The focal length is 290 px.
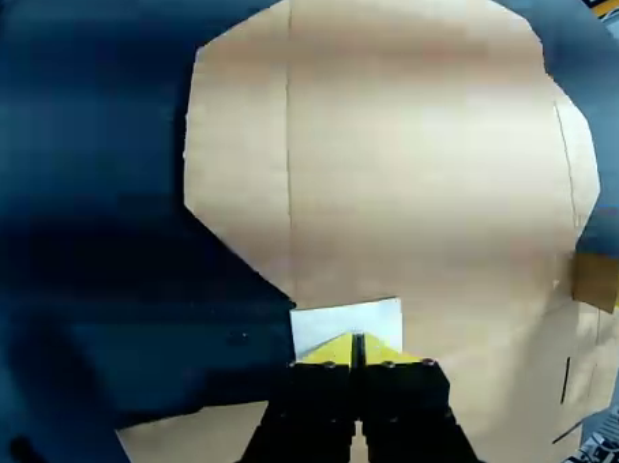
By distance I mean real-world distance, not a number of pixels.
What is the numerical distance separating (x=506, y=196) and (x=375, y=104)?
8.3 centimetres

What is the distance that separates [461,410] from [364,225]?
4.55 inches

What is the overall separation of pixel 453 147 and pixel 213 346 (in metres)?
0.13

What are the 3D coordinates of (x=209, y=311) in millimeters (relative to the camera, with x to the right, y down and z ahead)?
(-38, 29, 99)

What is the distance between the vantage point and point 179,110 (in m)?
0.10

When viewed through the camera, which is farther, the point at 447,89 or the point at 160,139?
the point at 447,89

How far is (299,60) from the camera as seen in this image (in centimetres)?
10.5

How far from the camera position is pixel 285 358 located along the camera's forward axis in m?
0.10

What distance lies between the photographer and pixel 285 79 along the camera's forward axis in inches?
4.10

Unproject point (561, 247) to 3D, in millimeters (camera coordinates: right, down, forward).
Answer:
(158, 11, 131)

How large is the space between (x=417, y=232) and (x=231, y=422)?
0.11 meters

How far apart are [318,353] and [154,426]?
87 mm

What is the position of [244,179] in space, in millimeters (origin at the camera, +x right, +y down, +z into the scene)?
(-24, -19, 101)

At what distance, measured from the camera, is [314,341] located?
4.12 inches

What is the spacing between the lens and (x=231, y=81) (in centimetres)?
10.1

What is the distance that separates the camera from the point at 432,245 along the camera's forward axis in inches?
4.49

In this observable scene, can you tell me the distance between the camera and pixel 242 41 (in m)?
0.10

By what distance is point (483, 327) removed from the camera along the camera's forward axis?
0.390 feet

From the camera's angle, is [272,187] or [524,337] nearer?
[272,187]

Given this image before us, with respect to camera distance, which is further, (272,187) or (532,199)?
(532,199)

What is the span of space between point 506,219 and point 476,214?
22mm
